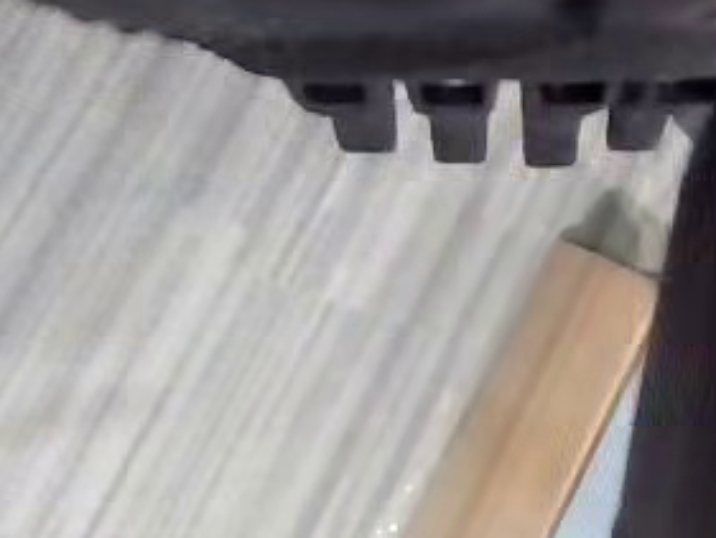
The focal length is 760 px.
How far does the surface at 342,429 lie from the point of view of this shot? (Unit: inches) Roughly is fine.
42 in.
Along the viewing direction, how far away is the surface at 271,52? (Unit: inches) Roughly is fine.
3 in.
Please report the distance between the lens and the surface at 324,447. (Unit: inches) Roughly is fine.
42 in.
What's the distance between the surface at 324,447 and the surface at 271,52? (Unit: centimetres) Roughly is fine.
102 cm.
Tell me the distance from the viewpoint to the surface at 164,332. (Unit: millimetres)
901 mm.
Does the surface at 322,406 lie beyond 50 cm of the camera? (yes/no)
Yes.
